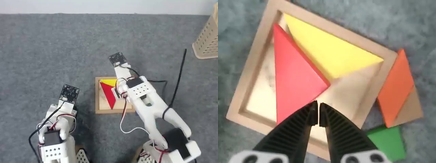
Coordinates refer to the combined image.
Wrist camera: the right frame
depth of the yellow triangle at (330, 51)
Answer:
0.137 m
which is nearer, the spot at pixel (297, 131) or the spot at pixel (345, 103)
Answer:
the spot at pixel (297, 131)
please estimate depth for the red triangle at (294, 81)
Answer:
0.135 m
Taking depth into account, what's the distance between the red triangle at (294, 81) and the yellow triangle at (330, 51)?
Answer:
0.042 m
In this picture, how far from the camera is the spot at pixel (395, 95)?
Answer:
0.143 m
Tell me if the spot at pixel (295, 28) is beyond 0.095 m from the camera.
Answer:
yep
